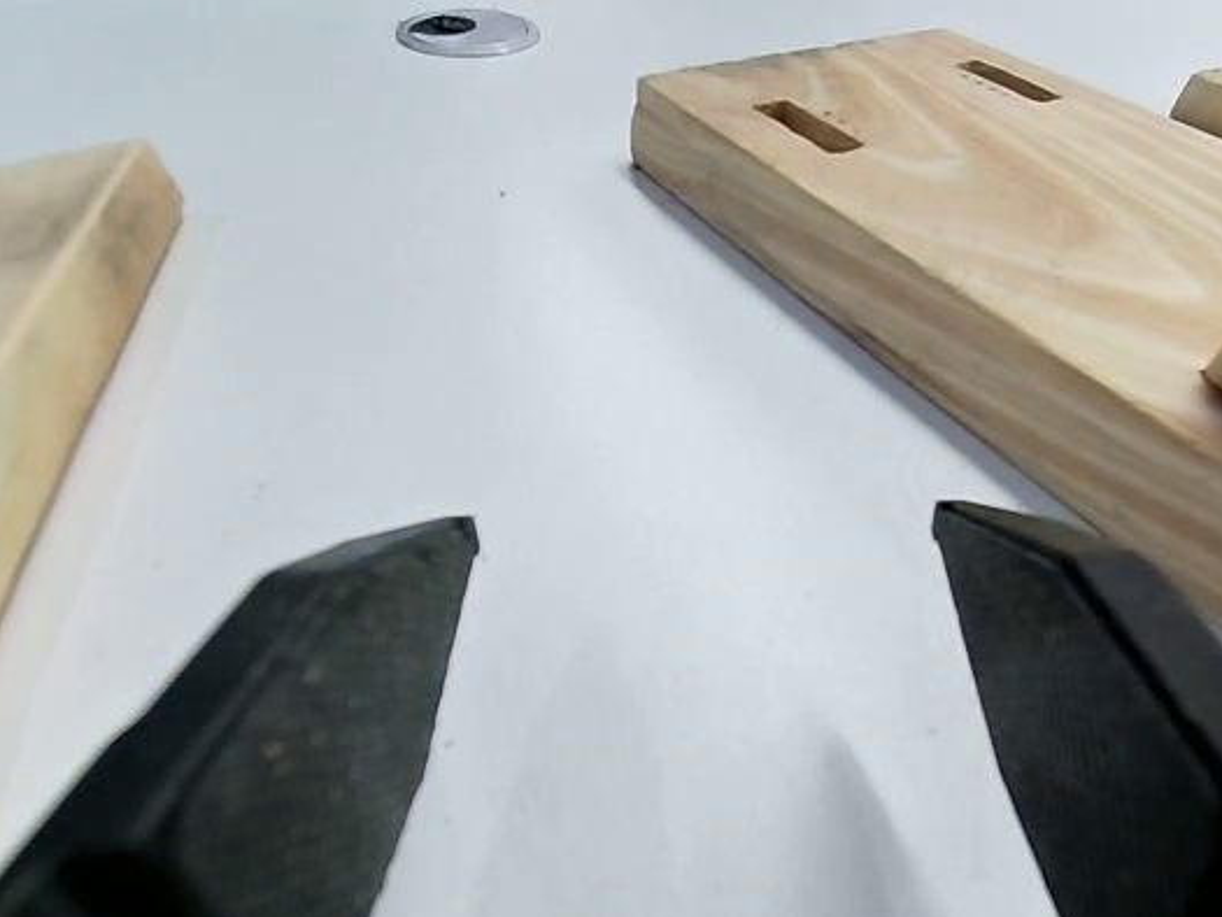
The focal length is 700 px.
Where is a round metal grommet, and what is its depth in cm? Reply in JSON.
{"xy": [457, 33], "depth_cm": 30.7}
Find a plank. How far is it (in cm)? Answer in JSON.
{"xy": [12, 313], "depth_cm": 13.8}
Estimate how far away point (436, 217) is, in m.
0.217
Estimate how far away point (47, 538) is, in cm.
13.6
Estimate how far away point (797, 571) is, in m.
0.139
